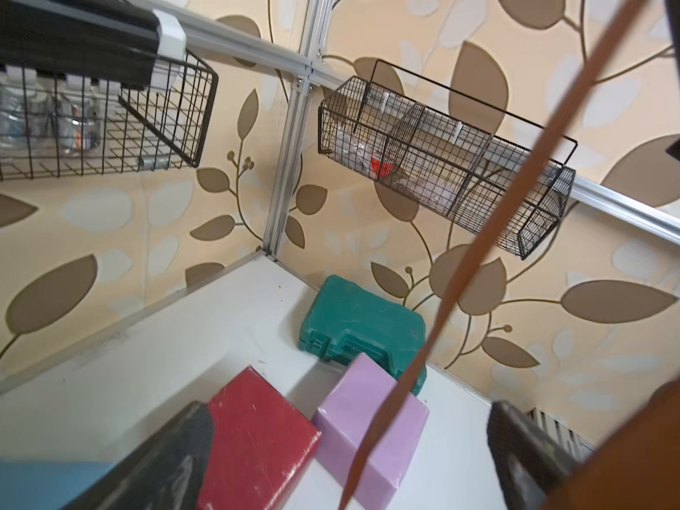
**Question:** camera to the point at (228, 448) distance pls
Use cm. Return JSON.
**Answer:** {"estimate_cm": 31.4}

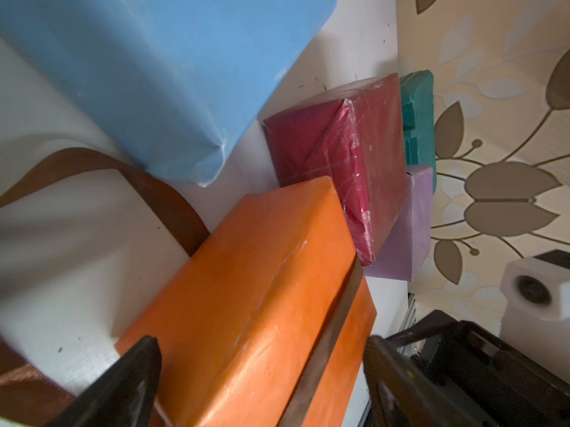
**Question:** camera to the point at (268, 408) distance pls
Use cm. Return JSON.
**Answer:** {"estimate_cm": 10.1}

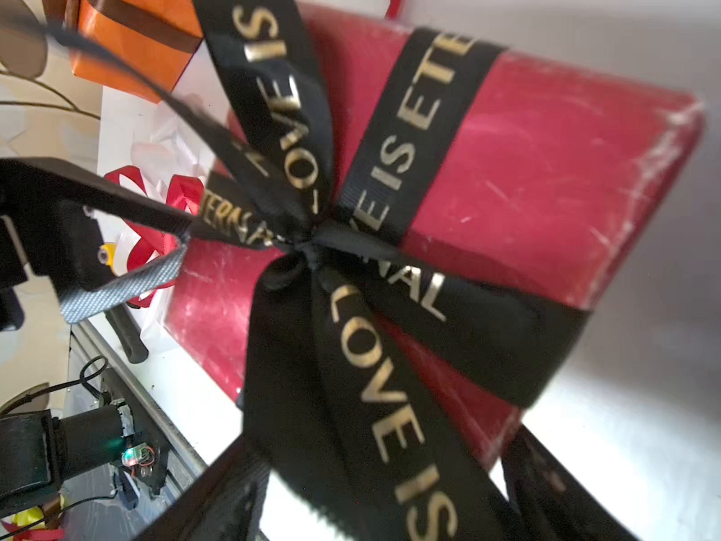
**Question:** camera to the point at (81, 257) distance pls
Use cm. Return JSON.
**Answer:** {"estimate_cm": 15.4}

